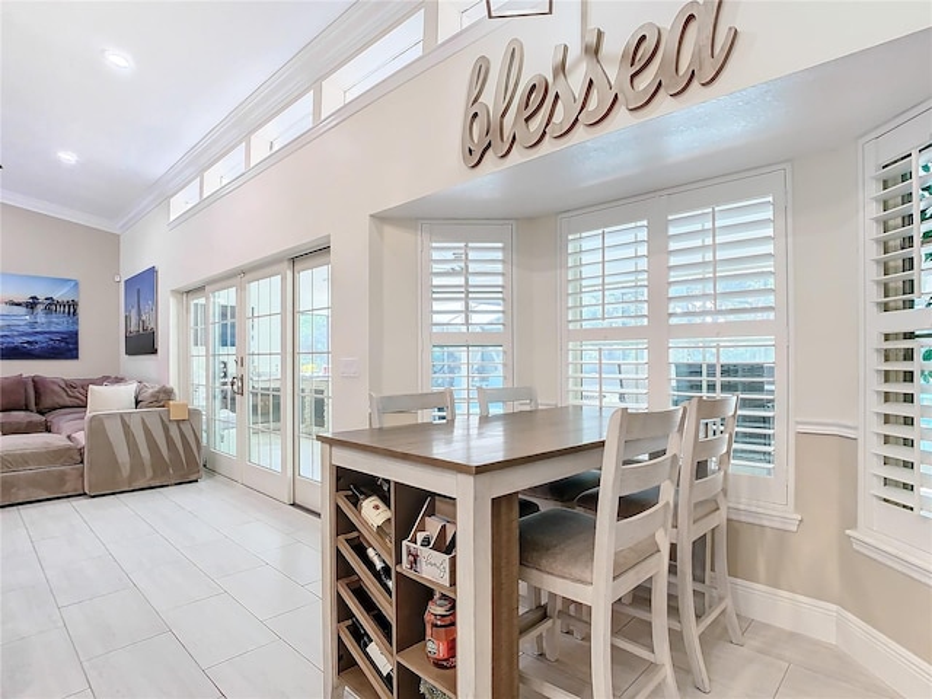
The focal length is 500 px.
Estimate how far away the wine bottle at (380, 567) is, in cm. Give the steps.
Edge pixels: (366, 547), (392, 587)
Physical size ≈ 14.3 cm
Size in pixels = √((392 − 366)² + (587 − 547)²) = 48 px
Depth = focal length × physical size / size in pixels = 500 × 14.3 / 48 = 149.0 cm
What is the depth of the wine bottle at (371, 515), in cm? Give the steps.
Edge pixels: (350, 486), (391, 532)
Physical size ≈ 18.4 cm
Size in pixels = √((391 − 350)² + (532 − 486)²) = 62 px
Depth = focal length × physical size / size in pixels = 500 × 18.4 / 62 = 148.4 cm
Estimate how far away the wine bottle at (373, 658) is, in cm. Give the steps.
Edge pixels: (350, 620), (392, 683)
Physical size ≈ 23.1 cm
Size in pixels = √((392 − 350)² + (683 − 620)²) = 76 px
Depth = focal length × physical size / size in pixels = 500 × 23.1 / 76 = 152.0 cm
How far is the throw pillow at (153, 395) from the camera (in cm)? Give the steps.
Edge pixels: (136, 395), (175, 395)
Physical size ≈ 36.7 cm
Size in pixels = 175 − 136 = 39 px
Depth = focal length × physical size / size in pixels = 500 × 36.7 / 39 = 470.5 cm
